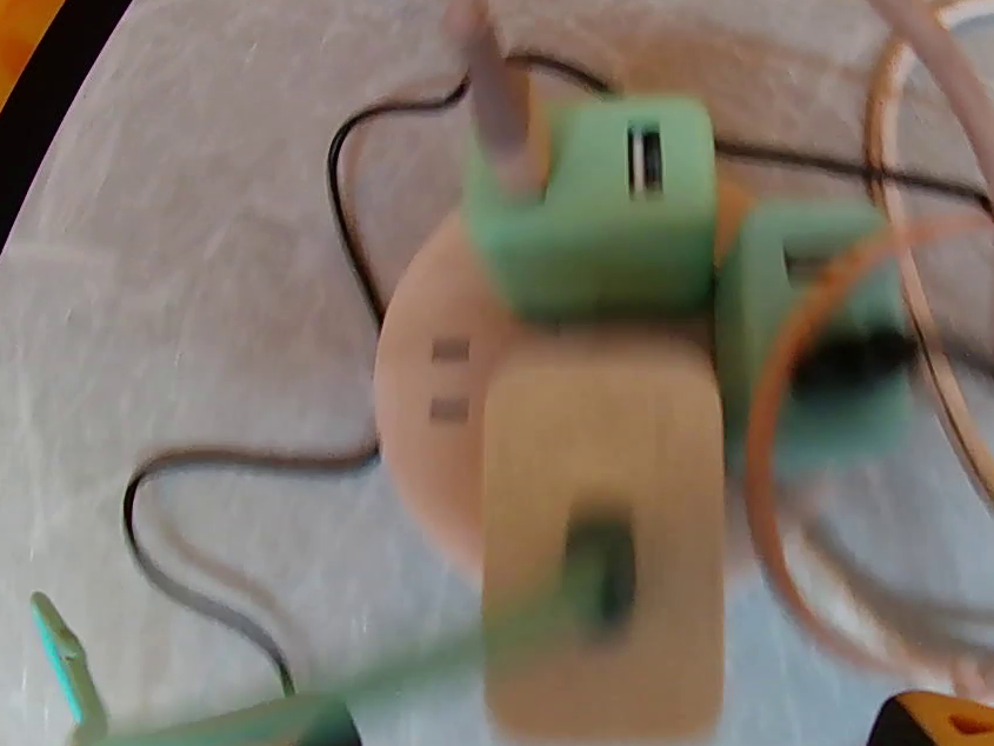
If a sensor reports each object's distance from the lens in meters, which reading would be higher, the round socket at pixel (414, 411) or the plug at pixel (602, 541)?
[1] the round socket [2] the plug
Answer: 1
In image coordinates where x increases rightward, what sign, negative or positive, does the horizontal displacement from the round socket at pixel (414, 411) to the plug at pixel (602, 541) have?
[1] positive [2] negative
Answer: 1
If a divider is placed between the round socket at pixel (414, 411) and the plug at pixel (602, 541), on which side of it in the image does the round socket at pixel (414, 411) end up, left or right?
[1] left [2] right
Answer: 1
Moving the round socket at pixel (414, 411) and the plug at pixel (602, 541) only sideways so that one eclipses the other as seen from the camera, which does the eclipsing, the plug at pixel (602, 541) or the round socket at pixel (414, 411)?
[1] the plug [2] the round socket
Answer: 1
